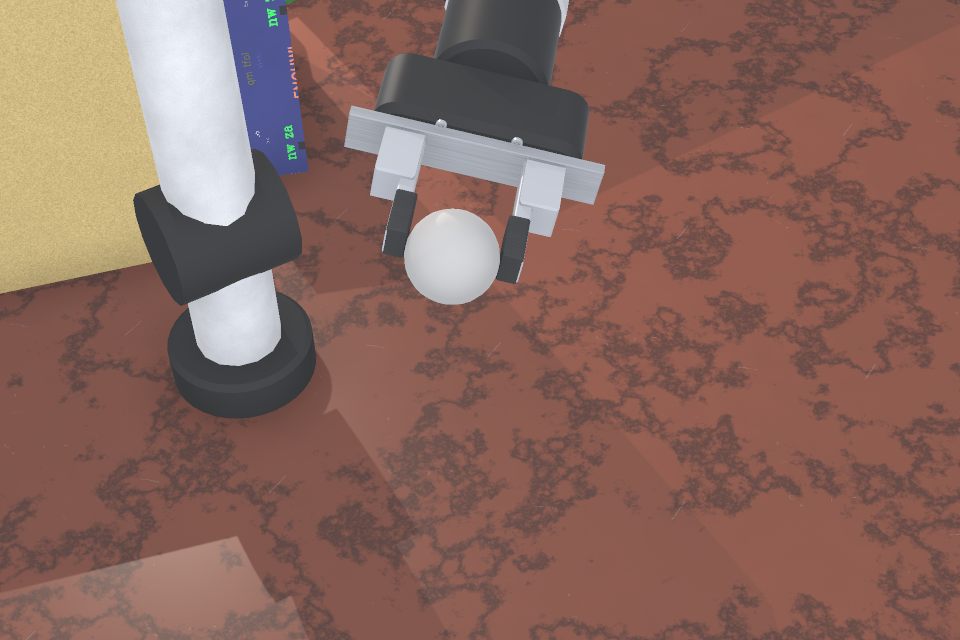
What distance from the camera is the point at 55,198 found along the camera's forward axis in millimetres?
1125

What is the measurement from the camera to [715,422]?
1.071 m

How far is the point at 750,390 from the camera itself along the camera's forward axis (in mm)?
1090

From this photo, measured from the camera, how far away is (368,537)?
3.317ft

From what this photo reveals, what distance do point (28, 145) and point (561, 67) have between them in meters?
0.474

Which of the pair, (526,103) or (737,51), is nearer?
(526,103)

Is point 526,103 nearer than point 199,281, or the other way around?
point 526,103

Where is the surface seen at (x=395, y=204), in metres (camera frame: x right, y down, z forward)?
(-0.035, -0.048, 0.650)

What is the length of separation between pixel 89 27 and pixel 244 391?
0.262m

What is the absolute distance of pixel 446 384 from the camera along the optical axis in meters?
1.100

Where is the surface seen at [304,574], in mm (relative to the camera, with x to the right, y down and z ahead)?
(-111, 162, 993)

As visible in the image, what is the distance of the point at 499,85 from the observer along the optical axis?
69.9 centimetres

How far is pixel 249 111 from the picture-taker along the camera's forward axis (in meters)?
1.206

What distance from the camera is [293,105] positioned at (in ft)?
3.968

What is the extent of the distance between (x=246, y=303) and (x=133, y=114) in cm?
17.1

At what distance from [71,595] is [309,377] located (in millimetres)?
222

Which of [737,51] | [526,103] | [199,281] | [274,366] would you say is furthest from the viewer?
[737,51]

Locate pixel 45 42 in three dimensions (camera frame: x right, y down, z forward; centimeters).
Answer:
(-28.7, -18.3, 103.2)

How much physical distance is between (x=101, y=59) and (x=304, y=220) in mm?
227

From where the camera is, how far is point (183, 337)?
108.9 cm

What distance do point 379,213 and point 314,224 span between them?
0.051 metres

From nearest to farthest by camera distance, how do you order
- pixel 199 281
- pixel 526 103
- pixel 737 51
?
pixel 526 103, pixel 199 281, pixel 737 51
